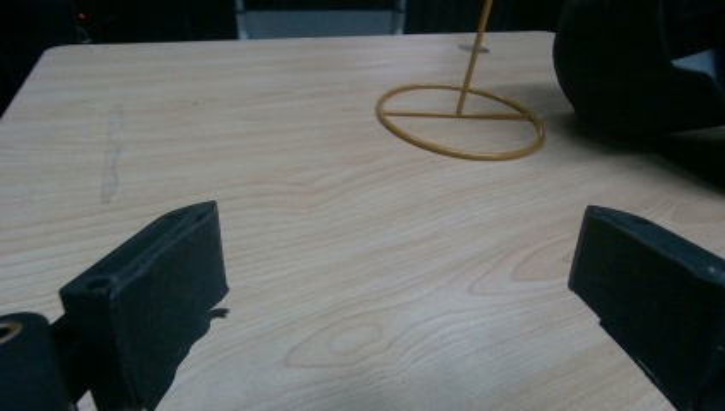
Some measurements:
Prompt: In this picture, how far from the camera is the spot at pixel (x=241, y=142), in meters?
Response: 0.298 meters

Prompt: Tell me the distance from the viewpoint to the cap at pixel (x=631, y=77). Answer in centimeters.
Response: 28.3 centimeters

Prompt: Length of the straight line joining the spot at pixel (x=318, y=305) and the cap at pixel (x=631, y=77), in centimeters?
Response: 29.0 centimeters

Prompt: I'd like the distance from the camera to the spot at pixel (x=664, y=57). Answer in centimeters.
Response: 26.1 centimeters

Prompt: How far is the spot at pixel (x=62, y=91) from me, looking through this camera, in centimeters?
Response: 35.1 centimeters

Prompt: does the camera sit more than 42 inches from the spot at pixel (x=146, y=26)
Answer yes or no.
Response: yes

